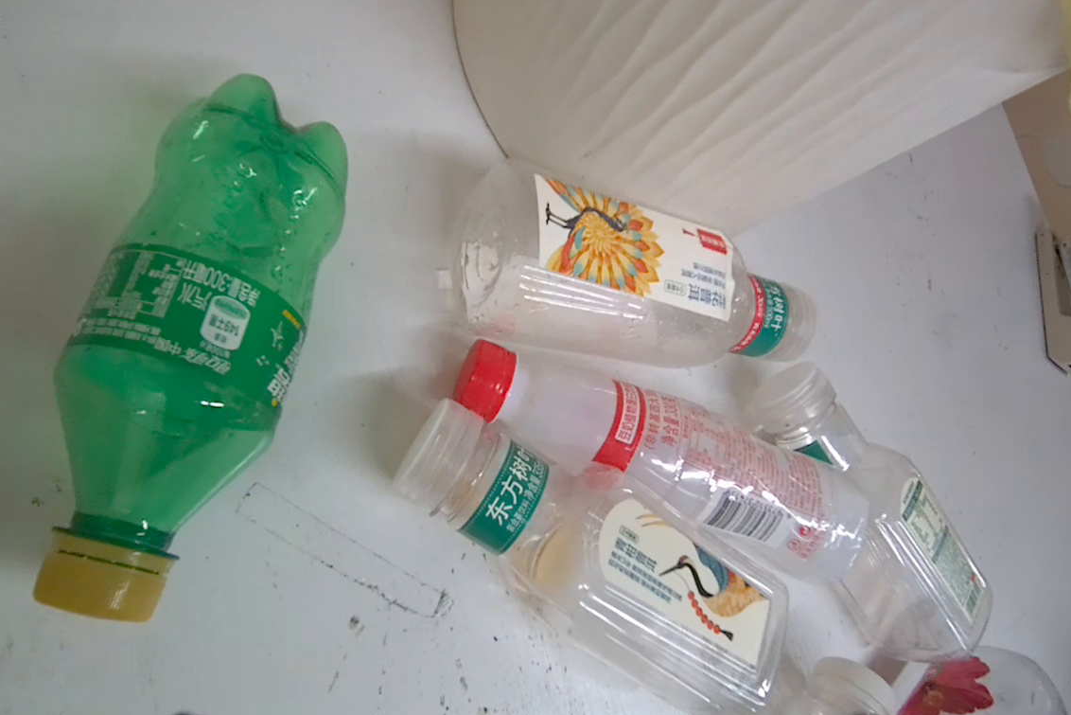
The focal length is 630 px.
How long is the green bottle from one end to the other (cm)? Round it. 15
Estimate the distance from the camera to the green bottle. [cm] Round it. 17
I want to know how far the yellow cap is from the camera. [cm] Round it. 17
